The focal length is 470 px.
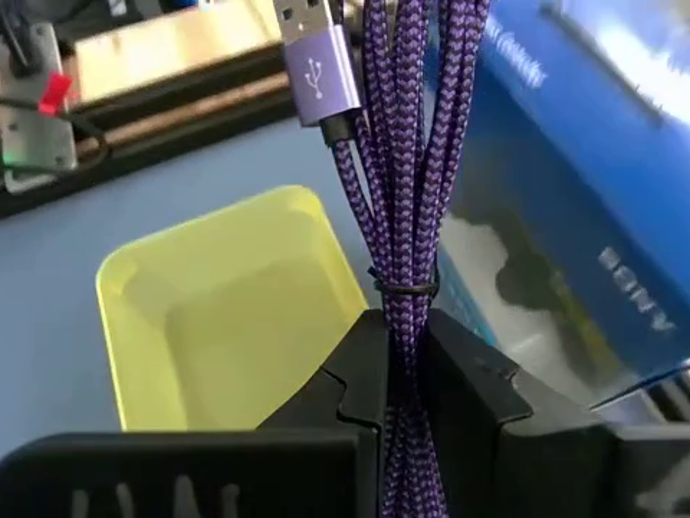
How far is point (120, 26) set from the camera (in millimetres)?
419

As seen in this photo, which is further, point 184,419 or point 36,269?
point 36,269

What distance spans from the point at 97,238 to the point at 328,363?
0.293 m

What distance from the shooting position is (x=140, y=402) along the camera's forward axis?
9.15 inches

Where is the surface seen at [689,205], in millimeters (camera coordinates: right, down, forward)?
(75, -12, 97)

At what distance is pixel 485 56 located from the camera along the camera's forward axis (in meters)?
0.127

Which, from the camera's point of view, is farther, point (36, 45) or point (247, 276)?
point (36, 45)

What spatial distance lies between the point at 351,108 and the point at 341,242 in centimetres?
20.6

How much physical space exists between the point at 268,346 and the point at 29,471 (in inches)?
9.57

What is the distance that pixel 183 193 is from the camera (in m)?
0.329

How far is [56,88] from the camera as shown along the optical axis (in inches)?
13.51

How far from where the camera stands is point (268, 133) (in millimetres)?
345

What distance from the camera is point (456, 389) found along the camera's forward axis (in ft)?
0.244

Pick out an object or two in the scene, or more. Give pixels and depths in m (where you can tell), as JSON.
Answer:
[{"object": "yellow bin", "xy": [220, 338], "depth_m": 0.280}, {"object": "purple cable", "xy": [400, 160]}, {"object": "blue box", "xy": [630, 189], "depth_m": 0.102}]

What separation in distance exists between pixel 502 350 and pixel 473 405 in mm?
165

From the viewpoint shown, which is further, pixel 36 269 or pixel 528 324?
pixel 36 269

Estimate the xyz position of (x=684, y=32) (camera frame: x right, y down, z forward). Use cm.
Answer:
(8.9, -5.9, 11.6)

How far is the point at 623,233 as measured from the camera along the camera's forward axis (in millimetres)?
104
